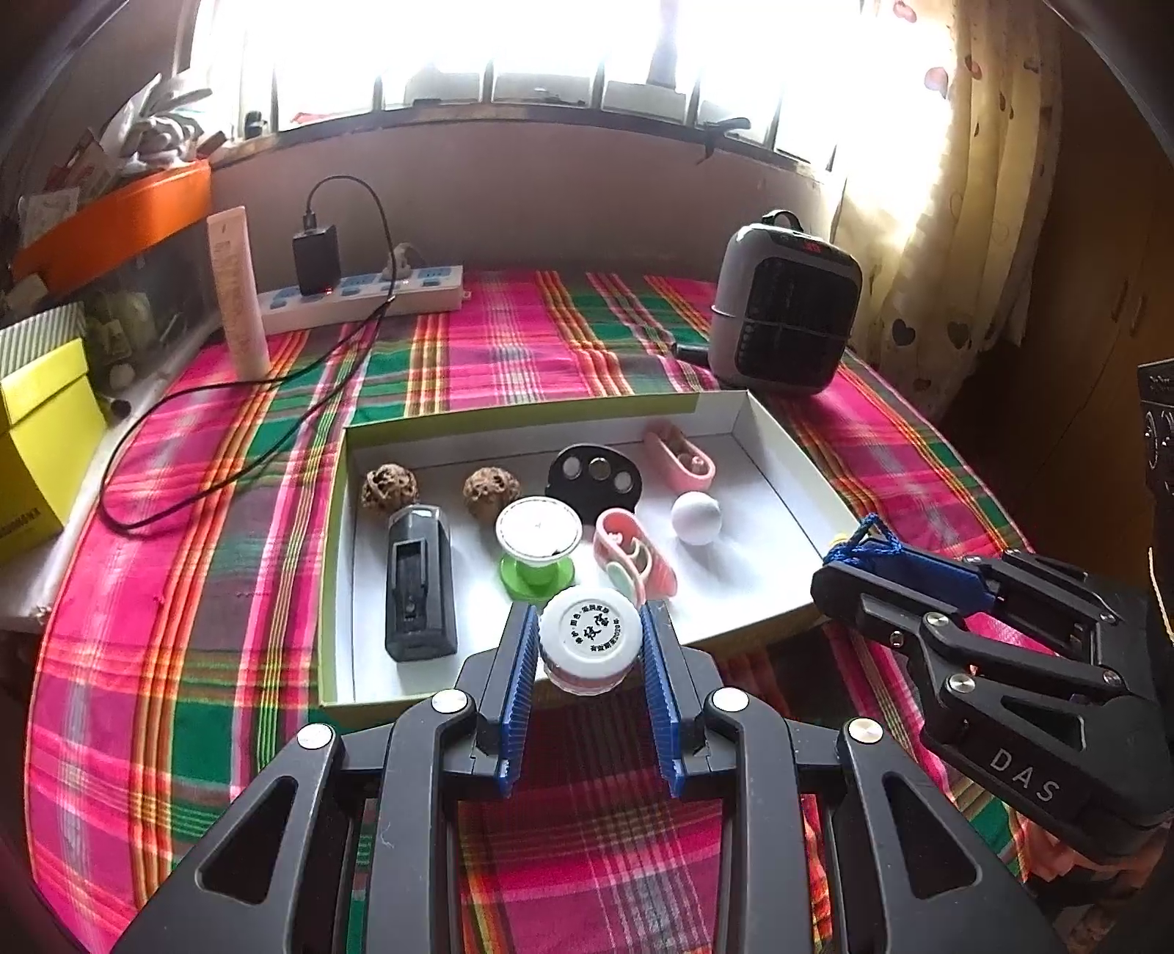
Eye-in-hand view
- If the green-and-white spool were knocked directly away from the grey fan heater, would it slide toward the left or right edge of the picture?
- left
- With +z pointing forward from the camera, does the power strip have the greater z coordinate compared with the green-and-white spool?
- yes
- Suppose the grey fan heater is dragged straight away from the power strip. Which way does it move in the camera's view, left or right?
- right
- If the power strip and the white ball swapped places, would the power strip end up farther left in the picture?
- no
- If a crop mistakenly cut the part of the shallow white box located at (792,470) out of the photo, which half was kept, left or right?
- left
- If one arm comes in from the left edge of the photo and another from the right, which arm is nearer to the shallow white box located at (792,470), left or right?
- right
